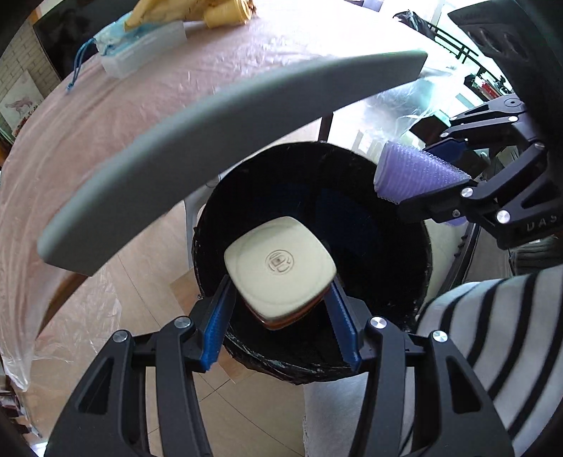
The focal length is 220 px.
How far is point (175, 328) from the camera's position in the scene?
6.5cm

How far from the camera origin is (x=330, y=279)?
3.49 inches

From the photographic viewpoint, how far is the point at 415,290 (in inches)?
7.58

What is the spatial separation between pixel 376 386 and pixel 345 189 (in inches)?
9.14

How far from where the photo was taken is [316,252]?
0.309 ft

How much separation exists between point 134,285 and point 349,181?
1095 millimetres

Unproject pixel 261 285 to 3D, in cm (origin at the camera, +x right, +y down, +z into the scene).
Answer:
(-0.8, 2.3, 8.6)

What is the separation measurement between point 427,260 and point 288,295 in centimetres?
18.0

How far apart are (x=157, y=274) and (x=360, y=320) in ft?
3.498

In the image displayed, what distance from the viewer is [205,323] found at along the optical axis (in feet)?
0.240

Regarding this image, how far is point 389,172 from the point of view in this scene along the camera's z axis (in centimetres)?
11.3

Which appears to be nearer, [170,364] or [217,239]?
[170,364]

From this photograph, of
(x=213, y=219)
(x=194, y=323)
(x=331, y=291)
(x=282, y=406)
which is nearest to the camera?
(x=194, y=323)

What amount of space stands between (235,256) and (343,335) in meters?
0.056

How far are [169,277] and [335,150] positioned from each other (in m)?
0.958

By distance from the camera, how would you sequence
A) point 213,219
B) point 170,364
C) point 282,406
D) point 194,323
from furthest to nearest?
point 282,406 > point 213,219 > point 194,323 > point 170,364

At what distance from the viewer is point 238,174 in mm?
213

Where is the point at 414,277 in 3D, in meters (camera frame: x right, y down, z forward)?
(0.143, 0.052, 0.199)

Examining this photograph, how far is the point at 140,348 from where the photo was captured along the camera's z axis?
5.5 centimetres

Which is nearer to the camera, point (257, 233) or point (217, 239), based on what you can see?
point (257, 233)

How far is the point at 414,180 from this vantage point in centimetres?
10.8

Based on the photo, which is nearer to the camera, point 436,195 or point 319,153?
point 436,195

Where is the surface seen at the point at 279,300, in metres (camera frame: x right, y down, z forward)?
(-0.001, 0.028, 0.083)
